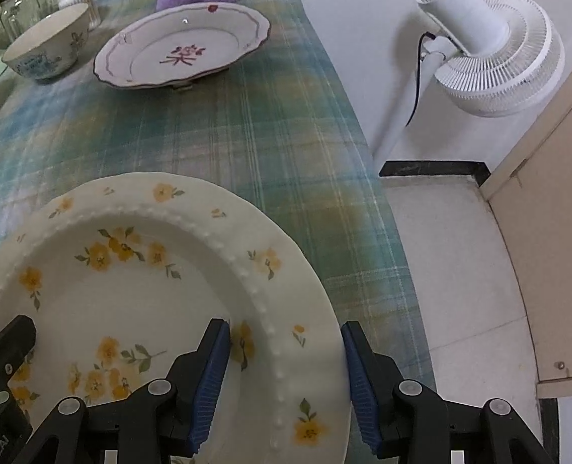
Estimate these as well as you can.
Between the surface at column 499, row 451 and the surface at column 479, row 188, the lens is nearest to the surface at column 499, row 451.
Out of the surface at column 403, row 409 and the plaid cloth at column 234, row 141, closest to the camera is the surface at column 403, row 409.
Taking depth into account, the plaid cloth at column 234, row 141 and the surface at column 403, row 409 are 203 mm apart.
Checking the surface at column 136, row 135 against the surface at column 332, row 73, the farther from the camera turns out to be the surface at column 332, row 73.
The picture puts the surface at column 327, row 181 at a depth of 208 mm.
